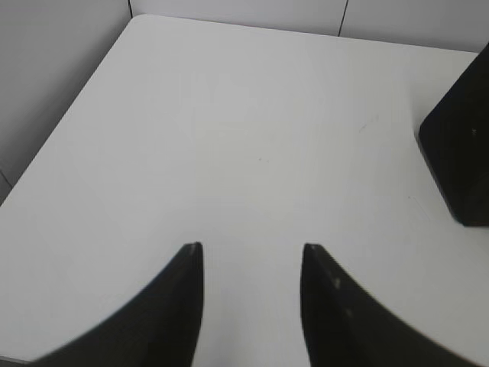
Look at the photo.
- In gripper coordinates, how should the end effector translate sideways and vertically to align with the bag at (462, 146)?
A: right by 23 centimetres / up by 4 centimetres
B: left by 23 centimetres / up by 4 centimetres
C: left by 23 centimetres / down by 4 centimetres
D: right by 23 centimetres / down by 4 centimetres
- D
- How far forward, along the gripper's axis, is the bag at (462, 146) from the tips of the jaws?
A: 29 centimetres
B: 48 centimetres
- A
